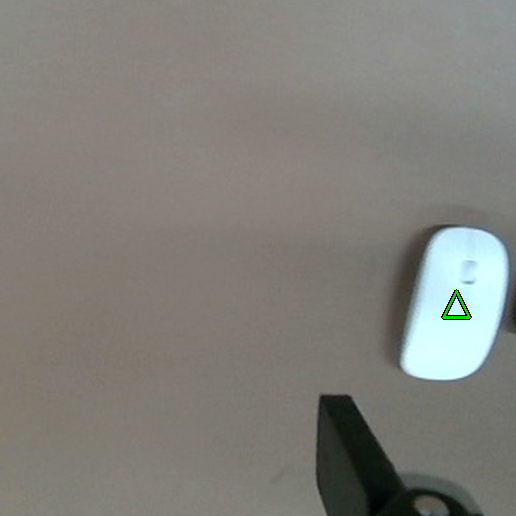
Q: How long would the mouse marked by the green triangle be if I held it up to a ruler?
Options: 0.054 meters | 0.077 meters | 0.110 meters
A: 0.110 meters
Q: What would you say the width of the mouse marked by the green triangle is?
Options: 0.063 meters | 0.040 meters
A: 0.063 meters
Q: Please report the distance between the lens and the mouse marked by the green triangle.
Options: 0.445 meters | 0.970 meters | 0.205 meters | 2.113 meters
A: 0.445 meters
